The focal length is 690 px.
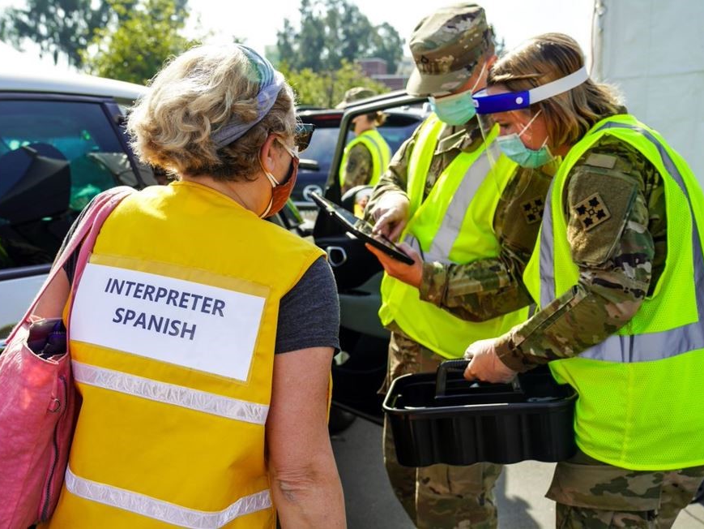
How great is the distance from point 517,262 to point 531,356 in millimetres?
489

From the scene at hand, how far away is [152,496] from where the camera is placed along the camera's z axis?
1221 millimetres

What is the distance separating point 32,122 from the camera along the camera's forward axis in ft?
7.93

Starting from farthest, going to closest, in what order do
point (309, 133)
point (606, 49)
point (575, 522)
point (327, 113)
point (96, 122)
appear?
point (327, 113), point (606, 49), point (96, 122), point (575, 522), point (309, 133)

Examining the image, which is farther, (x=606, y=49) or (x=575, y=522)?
(x=606, y=49)

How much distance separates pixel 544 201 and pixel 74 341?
56.1 inches

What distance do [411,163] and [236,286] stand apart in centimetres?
148

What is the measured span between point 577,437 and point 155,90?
1.34m

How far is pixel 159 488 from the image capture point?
1.22 m

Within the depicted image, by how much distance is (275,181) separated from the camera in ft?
4.59

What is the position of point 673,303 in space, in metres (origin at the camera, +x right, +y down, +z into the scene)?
(0.77, 0.09, 1.65)

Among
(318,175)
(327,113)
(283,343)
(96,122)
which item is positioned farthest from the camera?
(318,175)

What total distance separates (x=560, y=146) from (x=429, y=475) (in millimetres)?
1156

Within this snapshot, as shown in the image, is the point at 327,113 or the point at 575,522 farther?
the point at 327,113

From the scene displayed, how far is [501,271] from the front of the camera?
86.0 inches

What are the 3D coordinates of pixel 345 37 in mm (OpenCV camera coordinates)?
(-753, -26152, 79872)

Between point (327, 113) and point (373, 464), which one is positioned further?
point (327, 113)

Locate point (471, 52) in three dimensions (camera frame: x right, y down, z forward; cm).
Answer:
(41, -72, 237)

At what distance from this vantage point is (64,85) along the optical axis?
2519mm

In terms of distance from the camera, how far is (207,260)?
124 cm

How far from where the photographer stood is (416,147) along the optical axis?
2.59m

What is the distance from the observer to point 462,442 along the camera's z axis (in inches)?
75.5

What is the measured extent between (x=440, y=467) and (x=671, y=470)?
2.46 feet
